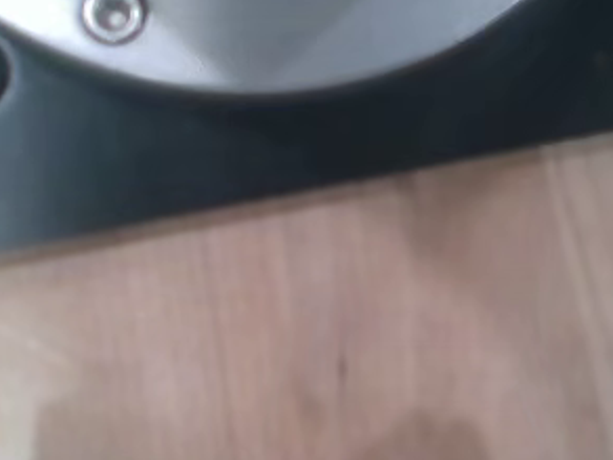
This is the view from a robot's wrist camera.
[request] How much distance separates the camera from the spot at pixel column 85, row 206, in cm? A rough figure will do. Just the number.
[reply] 18
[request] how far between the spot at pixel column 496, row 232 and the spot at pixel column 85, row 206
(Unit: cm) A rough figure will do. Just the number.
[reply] 6
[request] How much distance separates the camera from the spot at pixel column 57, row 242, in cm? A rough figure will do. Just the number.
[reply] 18
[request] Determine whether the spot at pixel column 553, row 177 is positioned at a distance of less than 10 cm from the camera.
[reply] no
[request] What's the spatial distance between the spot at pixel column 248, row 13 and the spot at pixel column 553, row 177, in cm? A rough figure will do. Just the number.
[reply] 5
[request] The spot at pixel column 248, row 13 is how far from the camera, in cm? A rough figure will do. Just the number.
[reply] 17
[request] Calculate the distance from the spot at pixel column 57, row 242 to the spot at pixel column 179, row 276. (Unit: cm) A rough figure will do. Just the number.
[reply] 2
